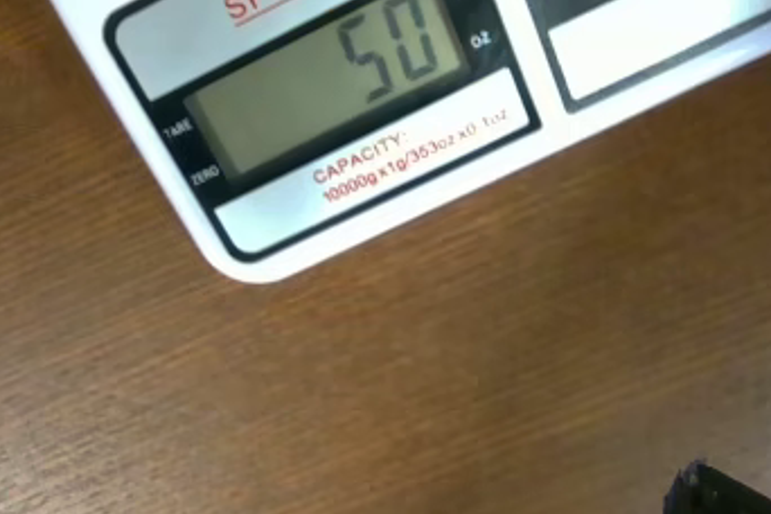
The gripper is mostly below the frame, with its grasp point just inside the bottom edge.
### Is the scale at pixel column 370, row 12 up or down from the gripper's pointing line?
up

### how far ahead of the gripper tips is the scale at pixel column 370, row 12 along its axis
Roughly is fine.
7 cm

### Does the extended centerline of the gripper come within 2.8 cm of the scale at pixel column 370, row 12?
no

